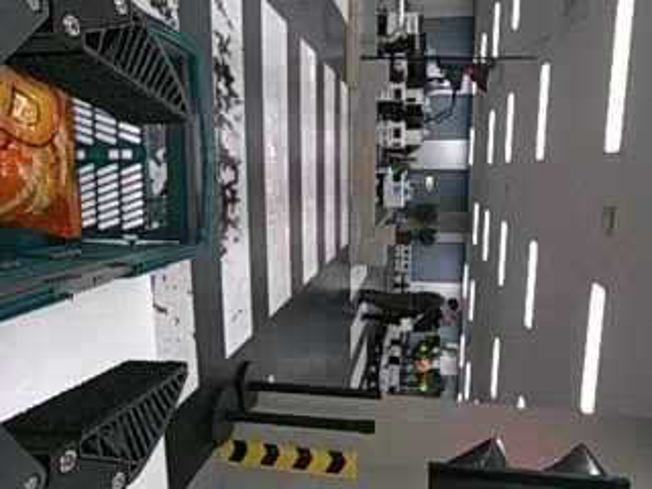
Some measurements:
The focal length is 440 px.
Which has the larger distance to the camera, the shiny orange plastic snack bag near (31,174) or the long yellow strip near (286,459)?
the long yellow strip

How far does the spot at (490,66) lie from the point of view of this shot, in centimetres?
576.3 centimetres

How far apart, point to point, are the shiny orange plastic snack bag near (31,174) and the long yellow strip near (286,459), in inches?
96.6 inches

